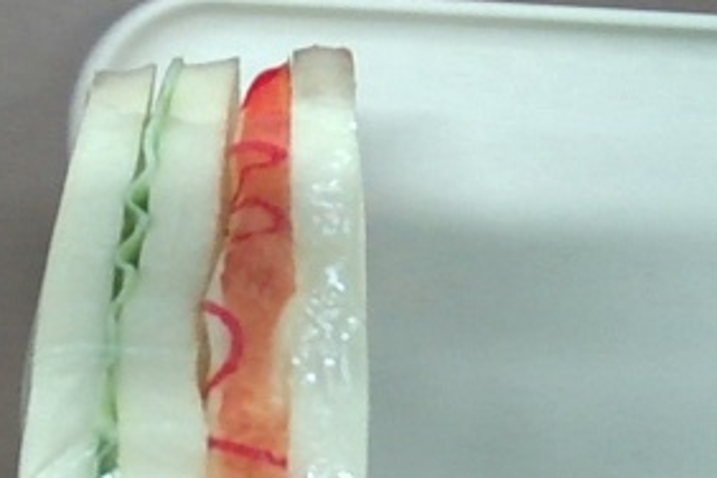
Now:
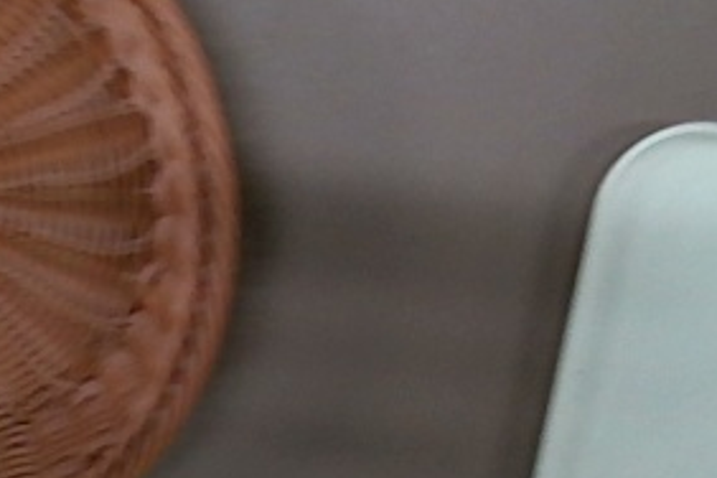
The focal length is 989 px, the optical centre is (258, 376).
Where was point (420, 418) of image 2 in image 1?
out of view
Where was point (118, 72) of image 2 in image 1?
out of view
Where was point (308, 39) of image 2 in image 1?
out of view
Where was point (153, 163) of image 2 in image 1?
out of view
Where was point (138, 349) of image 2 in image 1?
out of view
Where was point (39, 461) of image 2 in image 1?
out of view
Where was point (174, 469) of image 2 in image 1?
out of view
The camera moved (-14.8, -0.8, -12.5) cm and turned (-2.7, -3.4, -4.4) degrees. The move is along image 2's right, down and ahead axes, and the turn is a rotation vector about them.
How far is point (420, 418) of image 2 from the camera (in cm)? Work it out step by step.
Match in image 1: out of view, so can't triangulate
Estimated depth ≈ 41.6 cm
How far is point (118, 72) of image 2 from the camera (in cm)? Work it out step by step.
Match in image 1: out of view, so can't triangulate
Estimated depth ≈ 36.7 cm
